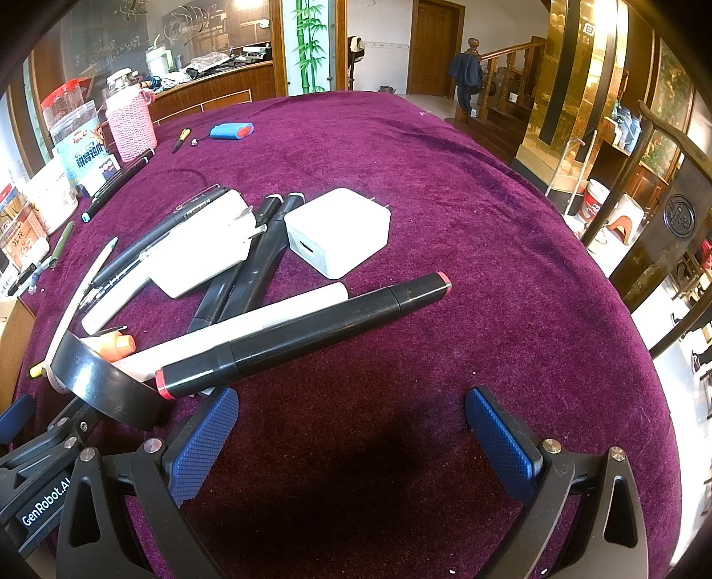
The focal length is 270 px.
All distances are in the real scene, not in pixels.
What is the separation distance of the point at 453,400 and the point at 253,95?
121.0 centimetres

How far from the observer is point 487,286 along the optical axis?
149 millimetres

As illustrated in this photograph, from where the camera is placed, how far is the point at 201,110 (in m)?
0.755

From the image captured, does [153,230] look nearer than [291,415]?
No

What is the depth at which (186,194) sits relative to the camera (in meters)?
0.219

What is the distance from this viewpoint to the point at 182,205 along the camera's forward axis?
0.608 ft

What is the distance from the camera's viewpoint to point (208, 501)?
0.081 m

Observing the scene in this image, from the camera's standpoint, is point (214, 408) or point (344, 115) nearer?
point (214, 408)

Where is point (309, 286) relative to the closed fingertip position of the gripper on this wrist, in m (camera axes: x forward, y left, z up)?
(0.019, 0.024, 0.048)

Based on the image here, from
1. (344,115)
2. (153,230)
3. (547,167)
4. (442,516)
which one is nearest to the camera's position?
(442,516)

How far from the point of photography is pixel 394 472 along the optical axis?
93 mm

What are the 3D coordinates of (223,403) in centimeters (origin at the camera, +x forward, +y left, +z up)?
(9.3, 4.9, -3.7)

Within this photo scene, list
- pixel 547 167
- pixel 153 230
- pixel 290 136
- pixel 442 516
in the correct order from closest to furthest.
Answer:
pixel 442 516, pixel 153 230, pixel 290 136, pixel 547 167

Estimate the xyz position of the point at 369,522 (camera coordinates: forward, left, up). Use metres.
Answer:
(0.081, -0.007, -0.083)

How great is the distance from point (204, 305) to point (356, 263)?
86 mm

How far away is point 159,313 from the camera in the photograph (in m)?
0.137

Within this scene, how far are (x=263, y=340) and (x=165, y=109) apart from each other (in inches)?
47.44

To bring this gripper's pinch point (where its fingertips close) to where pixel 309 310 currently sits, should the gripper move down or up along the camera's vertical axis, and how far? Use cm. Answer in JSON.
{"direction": "up", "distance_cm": 3.5}

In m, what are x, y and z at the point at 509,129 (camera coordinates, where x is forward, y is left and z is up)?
(2.022, -1.629, 1.819)

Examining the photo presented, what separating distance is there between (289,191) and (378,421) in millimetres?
186

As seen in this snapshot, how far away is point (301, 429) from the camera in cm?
10.4

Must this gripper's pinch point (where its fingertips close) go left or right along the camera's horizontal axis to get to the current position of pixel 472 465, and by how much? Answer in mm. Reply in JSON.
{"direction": "right", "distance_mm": 49}

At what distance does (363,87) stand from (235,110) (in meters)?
4.126

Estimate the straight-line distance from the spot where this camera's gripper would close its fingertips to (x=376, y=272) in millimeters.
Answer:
63

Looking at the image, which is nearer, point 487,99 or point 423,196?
point 423,196

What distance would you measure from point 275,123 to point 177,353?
0.383m

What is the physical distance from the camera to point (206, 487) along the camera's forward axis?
0.279 feet
